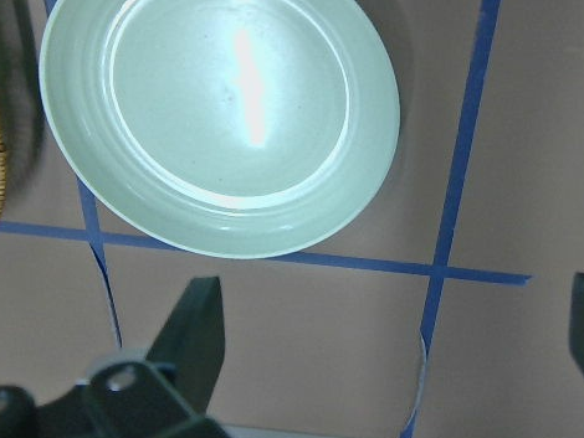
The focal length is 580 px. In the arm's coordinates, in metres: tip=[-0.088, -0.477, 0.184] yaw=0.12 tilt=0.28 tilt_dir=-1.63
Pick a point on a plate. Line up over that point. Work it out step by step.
Plate: pixel (221, 99)
Going straight down, the gripper lands at: (397, 78)
Gap right in the picture ~ -0.100 m
Gap up in the picture ~ -0.020 m
Picture right, in the arm's axes = (cos(yaw), sin(yaw)) = (cos(0.12), sin(0.12)) = (0.993, 0.120)
Picture up, in the arm's axes = (-sin(yaw), cos(yaw)) = (-0.120, 0.993)
Move = gap right * picture right + gap up * picture up = -0.100 * (0.993, 0.120) + (-0.020) * (-0.120, 0.993) = (-0.097, -0.032) m
Target = tip + move = (-0.088, -0.477) + (-0.097, -0.032) = (-0.185, -0.509) m
Length of the move = sqrt((-0.097)**2 + (-0.032)**2) = 0.102 m
Lined up already (within 0.02 m)? 0.102 >= 0.02, so no
